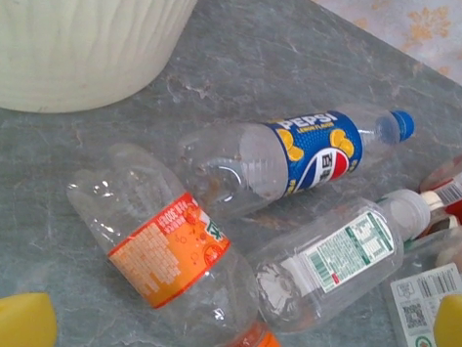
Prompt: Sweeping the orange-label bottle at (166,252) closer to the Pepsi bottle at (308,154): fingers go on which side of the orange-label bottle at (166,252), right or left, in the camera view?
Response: left

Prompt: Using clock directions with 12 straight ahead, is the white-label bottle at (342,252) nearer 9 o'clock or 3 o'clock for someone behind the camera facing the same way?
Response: 3 o'clock

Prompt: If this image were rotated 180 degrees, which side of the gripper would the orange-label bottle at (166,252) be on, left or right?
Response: right

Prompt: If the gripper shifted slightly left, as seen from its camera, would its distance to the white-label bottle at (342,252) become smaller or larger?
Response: larger

